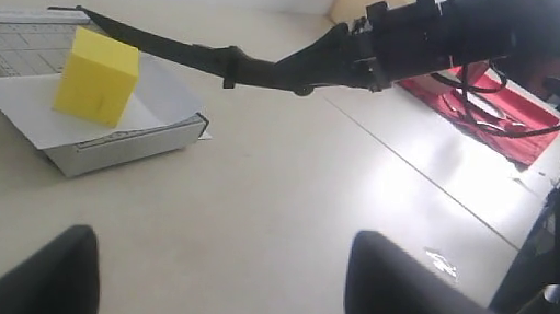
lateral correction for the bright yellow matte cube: Left
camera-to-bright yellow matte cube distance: 46.6 cm
